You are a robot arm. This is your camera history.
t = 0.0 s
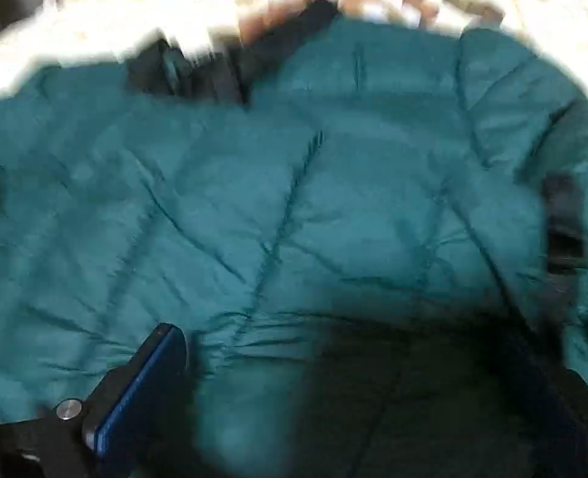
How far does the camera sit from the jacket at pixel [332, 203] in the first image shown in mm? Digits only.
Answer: 149
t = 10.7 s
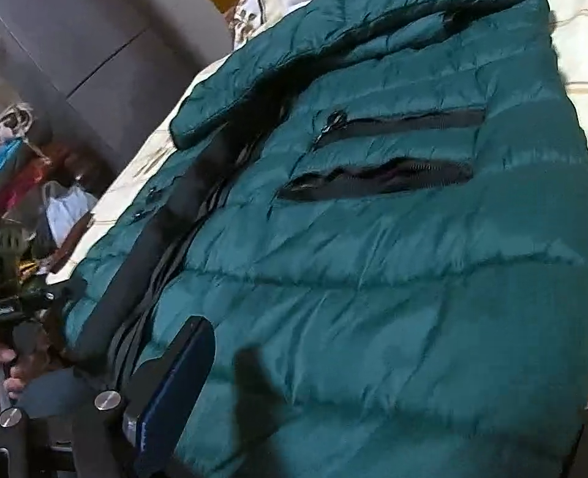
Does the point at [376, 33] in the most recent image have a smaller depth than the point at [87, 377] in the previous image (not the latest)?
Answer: No.
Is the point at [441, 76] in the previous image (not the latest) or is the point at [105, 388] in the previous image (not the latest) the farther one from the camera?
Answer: point at [441, 76] in the previous image (not the latest)
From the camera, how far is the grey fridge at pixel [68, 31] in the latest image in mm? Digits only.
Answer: 1185
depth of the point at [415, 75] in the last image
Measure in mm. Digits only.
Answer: 204
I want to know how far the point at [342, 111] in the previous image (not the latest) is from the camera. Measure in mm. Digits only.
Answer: 175
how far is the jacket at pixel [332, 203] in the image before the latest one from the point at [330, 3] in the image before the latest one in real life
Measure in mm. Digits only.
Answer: 160
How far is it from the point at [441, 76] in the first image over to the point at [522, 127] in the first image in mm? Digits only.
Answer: 52
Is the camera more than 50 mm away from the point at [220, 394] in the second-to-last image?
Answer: Yes.
